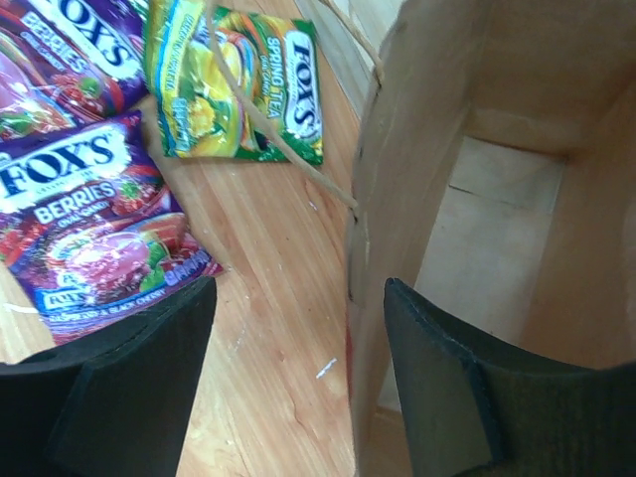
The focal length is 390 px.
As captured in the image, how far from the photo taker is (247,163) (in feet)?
1.154

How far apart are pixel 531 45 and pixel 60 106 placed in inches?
14.14

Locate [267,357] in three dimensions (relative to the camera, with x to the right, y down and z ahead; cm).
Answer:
(-4.3, 11.0, 35.1)

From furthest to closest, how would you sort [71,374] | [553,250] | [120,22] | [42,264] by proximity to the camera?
[553,250] → [120,22] → [42,264] → [71,374]

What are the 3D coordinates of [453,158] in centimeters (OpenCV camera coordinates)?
(14.0, -7.8, 39.0)

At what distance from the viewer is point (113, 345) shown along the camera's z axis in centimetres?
8.0

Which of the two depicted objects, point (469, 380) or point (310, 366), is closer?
point (469, 380)

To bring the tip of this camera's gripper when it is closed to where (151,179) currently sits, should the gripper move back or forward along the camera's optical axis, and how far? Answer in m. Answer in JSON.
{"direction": "forward", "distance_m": 0.147}

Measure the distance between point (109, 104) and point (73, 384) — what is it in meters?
0.292

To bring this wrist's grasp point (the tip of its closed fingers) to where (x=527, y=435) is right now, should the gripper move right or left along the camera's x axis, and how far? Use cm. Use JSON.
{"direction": "right", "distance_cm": 3.7}

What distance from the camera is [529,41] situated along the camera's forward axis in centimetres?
29.4

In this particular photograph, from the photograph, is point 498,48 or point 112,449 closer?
point 112,449

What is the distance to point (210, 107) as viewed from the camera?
0.313 metres

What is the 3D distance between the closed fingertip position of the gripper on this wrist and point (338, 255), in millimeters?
233

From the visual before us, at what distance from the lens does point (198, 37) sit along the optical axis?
31.8cm

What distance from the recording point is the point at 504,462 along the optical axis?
0.199 ft

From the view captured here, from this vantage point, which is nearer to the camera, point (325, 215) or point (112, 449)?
point (112, 449)

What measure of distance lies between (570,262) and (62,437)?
36.5 cm

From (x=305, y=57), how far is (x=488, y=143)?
20.8 cm

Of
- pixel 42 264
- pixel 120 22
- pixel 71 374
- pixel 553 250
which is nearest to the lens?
pixel 71 374

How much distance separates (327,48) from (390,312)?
12.44 inches

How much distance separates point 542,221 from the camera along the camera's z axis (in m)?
0.390

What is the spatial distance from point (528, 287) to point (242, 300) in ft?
0.916

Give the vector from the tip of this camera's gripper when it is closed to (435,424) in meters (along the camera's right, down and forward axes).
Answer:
(0.033, 0.023, -0.064)

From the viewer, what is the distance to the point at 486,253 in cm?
38.9

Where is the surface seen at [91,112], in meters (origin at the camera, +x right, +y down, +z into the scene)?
(-0.170, -0.094, 0.291)

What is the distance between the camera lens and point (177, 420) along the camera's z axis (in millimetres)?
106
